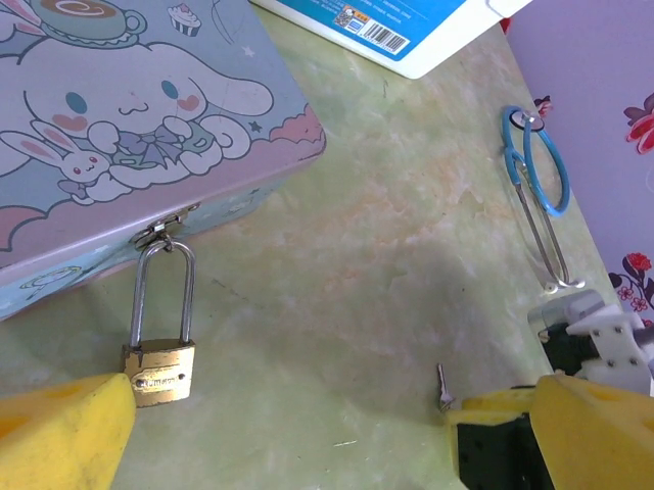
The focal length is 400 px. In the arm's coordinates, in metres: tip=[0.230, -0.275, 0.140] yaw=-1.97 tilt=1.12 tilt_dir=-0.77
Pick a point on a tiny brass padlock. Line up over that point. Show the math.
Tiny brass padlock: pixel (157, 373)
Where the gripper would land: (172, 408)
Error right in the picture ≈ -0.014 m
Error up in the picture ≈ 0.012 m
Picture right, in the arm's axes = (cos(yaw), sin(yaw)) = (cos(-1.97), sin(-1.97)) = (-0.389, -0.921)
Picture up, in the arm's axes = (-sin(yaw), cos(yaw)) = (0.921, -0.389)
Move = error right × picture right + error up × picture up = -0.014 × (-0.389, -0.921) + 0.012 × (0.921, -0.389) = (0.016, 0.008) m
Goal = tip + move = (0.230, -0.275) + (0.016, 0.008) = (0.246, -0.267) m
Distance to move = √(0.016² + 0.008²) = 0.018 m
Already lined up (within 0.02 m)? 0.018 < 0.02, so yes
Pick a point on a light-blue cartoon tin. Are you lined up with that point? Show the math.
Light-blue cartoon tin: pixel (133, 113)
Where the gripper would land: (172, 408)
Error right in the picture ≈ -0.054 m
Error up in the picture ≈ 0.090 m
Picture right, in the arm's axes = (cos(yaw), sin(yaw)) = (cos(-1.97), sin(-1.97)) = (-0.389, -0.921)
Picture up, in the arm's axes = (-sin(yaw), cos(yaw)) = (0.921, -0.389)
Move = error right × picture right + error up × picture up = -0.054 × (-0.389, -0.921) + 0.090 × (0.921, -0.389) = (0.104, 0.015) m
Goal = tip + move = (0.230, -0.275) + (0.104, 0.015) = (0.334, -0.260) m
Distance to move = √(0.104² + 0.015²) = 0.105 m
Lined up (within 0.02 m)? 0.105 ≥ 0.02, so no
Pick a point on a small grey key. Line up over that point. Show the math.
Small grey key: pixel (442, 386)
Where the gripper would land: (172, 408)
Error right in the picture ≈ 0.188 m
Error up in the picture ≈ 0.027 m
Picture right, in the arm's axes = (cos(yaw), sin(yaw)) = (cos(-1.97), sin(-1.97)) = (-0.389, -0.921)
Picture up, in the arm's axes = (-sin(yaw), cos(yaw)) = (0.921, -0.389)
Move = error right × picture right + error up × picture up = 0.188 × (-0.389, -0.921) + 0.027 × (0.921, -0.389) = (-0.048, -0.184) m
Goal = tip + move = (0.230, -0.275) + (-0.048, -0.184) = (0.182, -0.459) m
Distance to move = √((-0.048)² + (-0.184)²) = 0.190 m
Already lined up (within 0.02 m)? 0.190 ≥ 0.02, so no
